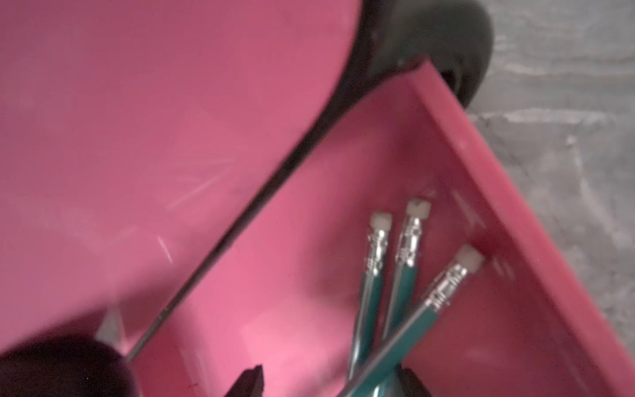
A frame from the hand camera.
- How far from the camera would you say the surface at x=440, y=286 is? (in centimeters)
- 8.5 centimeters
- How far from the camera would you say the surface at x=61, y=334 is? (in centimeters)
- 6.3 centimeters
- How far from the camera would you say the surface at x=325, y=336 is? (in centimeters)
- 11.3 centimeters
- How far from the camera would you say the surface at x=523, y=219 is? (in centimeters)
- 5.7 centimeters
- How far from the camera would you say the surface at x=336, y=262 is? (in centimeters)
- 10.9 centimeters
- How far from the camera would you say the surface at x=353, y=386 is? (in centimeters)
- 9.2 centimeters
